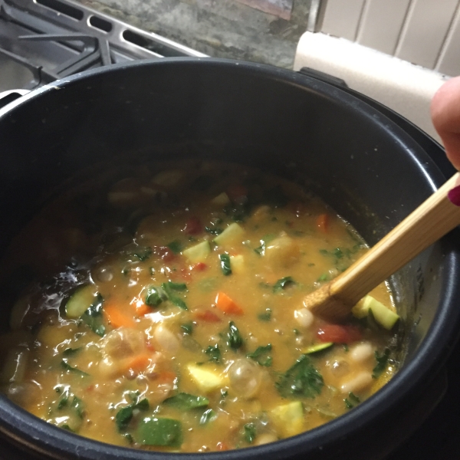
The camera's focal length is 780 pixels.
Query: what's the real distance the white bean near (357, 382) to the point at (110, 113)
Roughly is fine.
Result: 20 centimeters.
Query: what's the real distance the diced carrot near (117, 316) to the chopped vegetable near (300, 380)
Roughly is fine.
Result: 10 centimeters.
Query: what's the real distance the point at (320, 22) to the diced tomato near (339, 333)
Roughly is fine.
Result: 18 centimeters.
Query: what's the real distance the point at (59, 116) to the point at (271, 90)
Roughly is fine.
Result: 12 centimeters.
Query: Depth to the diced tomato near (339, 333), please. Roughly is fine.
Result: 41 centimeters.
Query: What distance separates the chopped vegetable near (300, 380) from the camera? Roughly is fine.
Result: 39 centimeters.
Query: Is the gap between the camera and the white bean near (357, 382) smaller than 60 centimeters? Reply YES or NO.
Result: YES.
